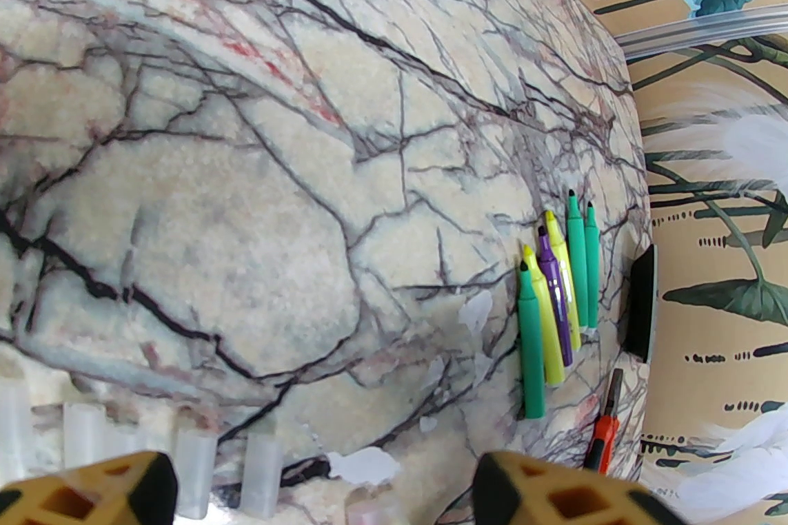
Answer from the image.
[request] Reading the objects left to right like words in a sentence, does the yellow marker at (555, 373) come after or before the pen cap at (365, 515)?
[reply] After.
[request] Turned upside down by a half turn, would the image show the purple marker at (549, 265) in its left half?
[reply] Yes.
[request] If you rotated the image a half turn, which side of the yellow marker at (555, 373) would the pen cap at (365, 515) be on, left or right?
[reply] Right.
[request] If the arm drove the camera straight at either of the purple marker at (549, 265) or the pen cap at (365, 515) at the same speed, which would leave more time to stop before impact?
[reply] The purple marker.
[request] If a vertical line through the gripper splits the frame and I delete the piece lacking the purple marker at (549, 265), is it the right or left piece that gets deleted?
[reply] Left.
[request] Would the purple marker at (549, 265) take up less of the picture if it were relocated to the pen cap at (365, 515)'s position?
[reply] No.
